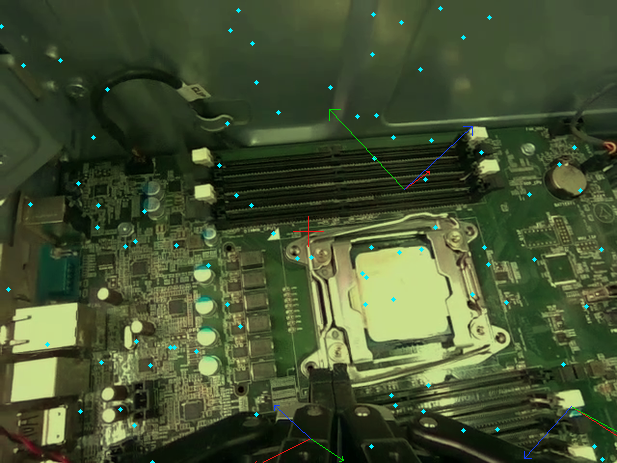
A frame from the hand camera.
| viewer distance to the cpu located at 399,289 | 18.2 cm |
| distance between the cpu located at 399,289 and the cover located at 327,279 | 3.5 cm |
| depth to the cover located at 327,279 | 18.6 cm |
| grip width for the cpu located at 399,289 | 4.5 cm |
